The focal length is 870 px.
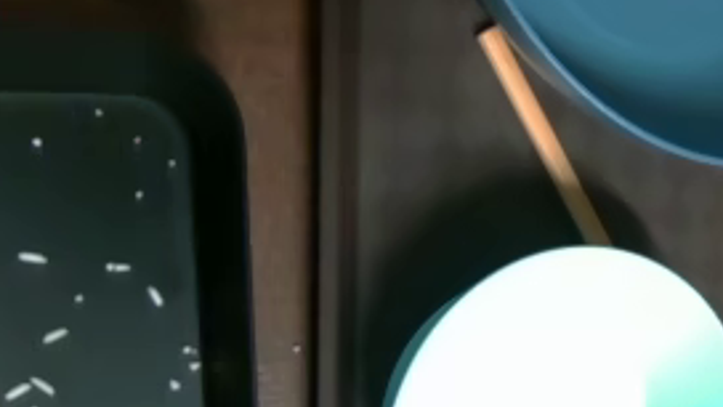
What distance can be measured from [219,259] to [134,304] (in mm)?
27

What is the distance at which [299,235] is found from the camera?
26.8 centimetres

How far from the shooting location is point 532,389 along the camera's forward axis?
28.3cm

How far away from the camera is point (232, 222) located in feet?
0.824

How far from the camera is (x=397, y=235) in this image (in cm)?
27.6

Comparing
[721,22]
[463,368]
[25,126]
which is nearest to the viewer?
[25,126]

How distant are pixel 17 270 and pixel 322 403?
3.61 inches

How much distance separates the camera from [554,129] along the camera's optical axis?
0.291 m

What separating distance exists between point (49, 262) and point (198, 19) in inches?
3.13

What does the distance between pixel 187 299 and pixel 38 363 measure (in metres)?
0.042

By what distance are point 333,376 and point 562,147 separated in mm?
108

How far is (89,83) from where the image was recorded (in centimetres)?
25.4

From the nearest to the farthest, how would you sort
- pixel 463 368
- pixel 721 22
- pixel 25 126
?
1. pixel 25 126
2. pixel 463 368
3. pixel 721 22

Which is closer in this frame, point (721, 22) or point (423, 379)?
point (423, 379)

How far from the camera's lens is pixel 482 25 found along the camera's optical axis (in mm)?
287

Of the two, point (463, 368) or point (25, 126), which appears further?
point (463, 368)

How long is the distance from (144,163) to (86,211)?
0.021m

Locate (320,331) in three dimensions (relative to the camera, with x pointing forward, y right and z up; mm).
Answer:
(266, -12, -39)

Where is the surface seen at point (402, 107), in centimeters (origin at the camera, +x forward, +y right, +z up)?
(27.9, 1.4, 3.0)

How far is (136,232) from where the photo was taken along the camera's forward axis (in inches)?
10.16

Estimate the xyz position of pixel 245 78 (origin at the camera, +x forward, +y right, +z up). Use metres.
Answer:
(0.267, -0.032, 0.036)

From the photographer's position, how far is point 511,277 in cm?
25.4

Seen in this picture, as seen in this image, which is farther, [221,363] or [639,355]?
[639,355]
